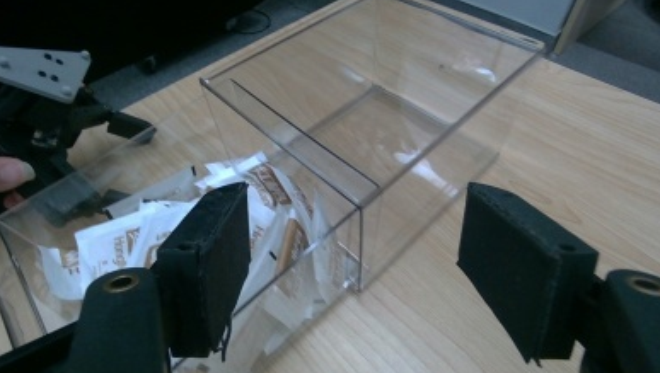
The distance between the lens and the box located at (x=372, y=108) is 392 mm.
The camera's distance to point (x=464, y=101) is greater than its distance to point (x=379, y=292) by 69 mm.
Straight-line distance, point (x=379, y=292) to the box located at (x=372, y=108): 201 mm.
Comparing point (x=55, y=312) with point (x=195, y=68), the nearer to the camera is point (x=55, y=312).
